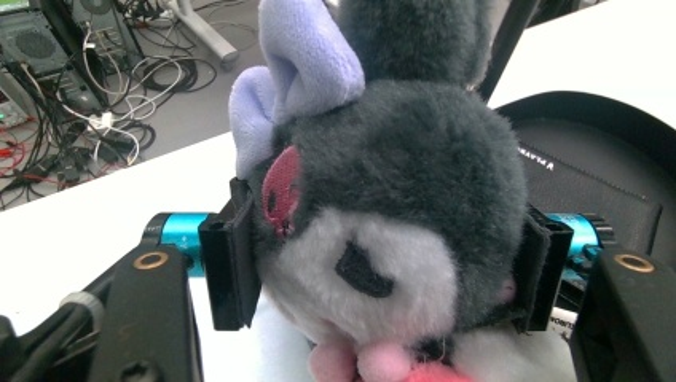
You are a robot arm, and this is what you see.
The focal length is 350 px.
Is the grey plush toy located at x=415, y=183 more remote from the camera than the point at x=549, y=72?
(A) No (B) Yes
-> A
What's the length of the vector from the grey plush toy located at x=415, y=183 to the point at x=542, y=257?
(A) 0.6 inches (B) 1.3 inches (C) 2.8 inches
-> B
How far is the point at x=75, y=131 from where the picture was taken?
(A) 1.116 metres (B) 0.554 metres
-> A
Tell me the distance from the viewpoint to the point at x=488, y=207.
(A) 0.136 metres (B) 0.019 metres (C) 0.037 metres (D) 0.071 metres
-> D
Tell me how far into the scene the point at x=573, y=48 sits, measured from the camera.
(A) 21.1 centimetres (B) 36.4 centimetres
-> B
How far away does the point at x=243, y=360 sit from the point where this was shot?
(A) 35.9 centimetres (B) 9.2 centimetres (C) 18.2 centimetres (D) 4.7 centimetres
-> C
